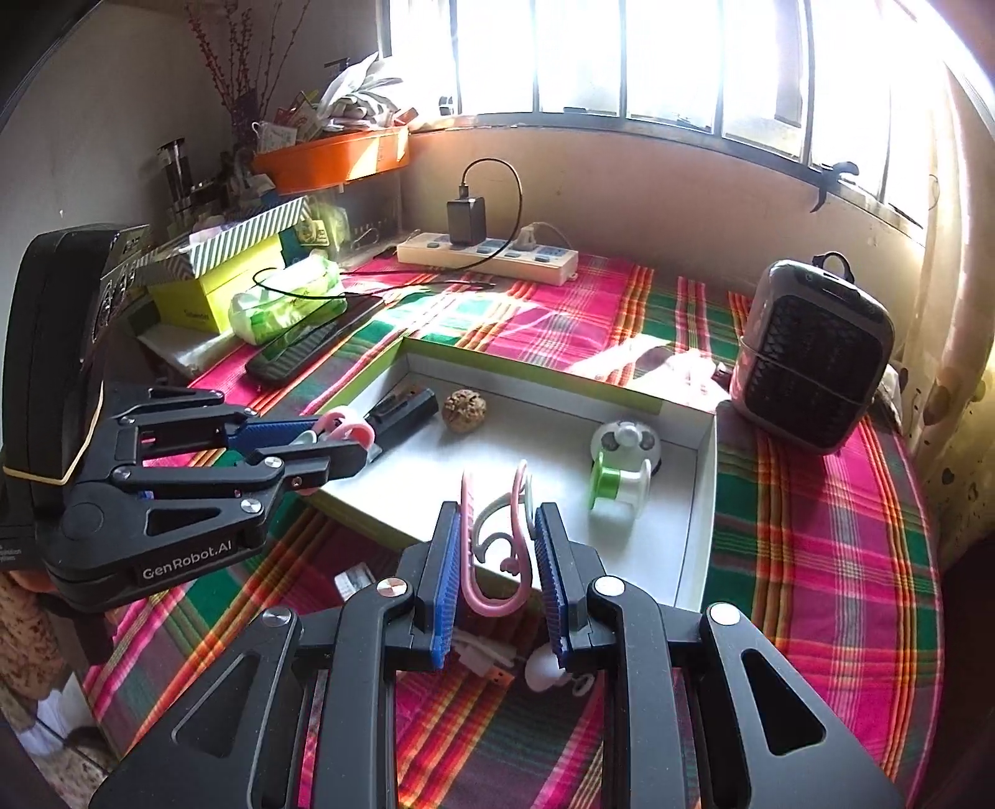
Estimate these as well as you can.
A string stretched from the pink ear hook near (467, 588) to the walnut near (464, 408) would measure 16 cm.
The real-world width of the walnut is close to 3 cm.
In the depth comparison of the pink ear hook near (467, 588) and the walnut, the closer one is the pink ear hook.
